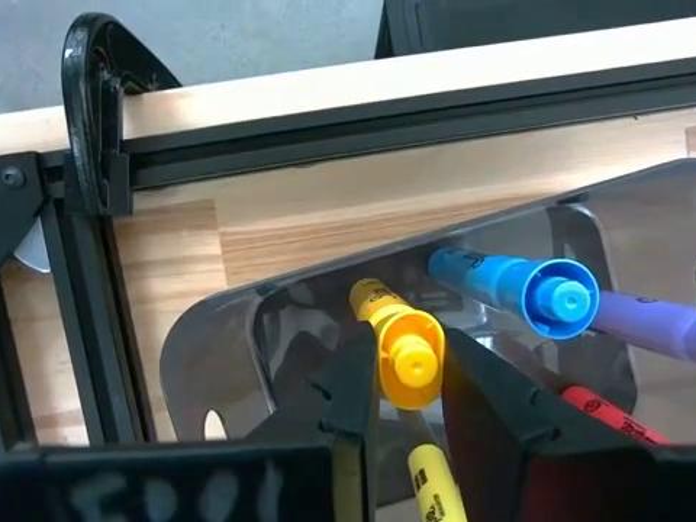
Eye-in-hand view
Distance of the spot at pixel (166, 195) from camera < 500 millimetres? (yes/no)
yes
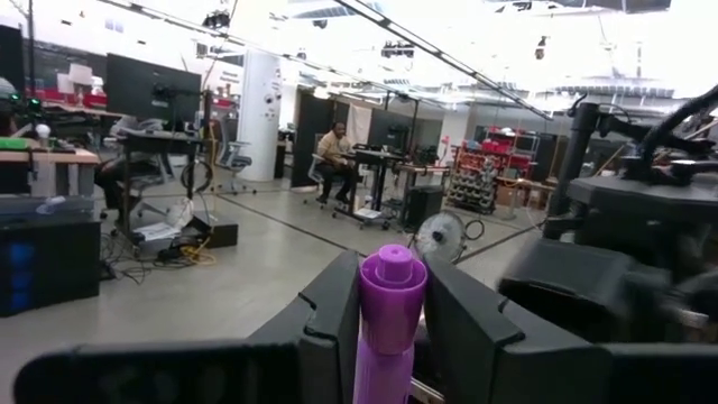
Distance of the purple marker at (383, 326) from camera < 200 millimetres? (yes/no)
yes
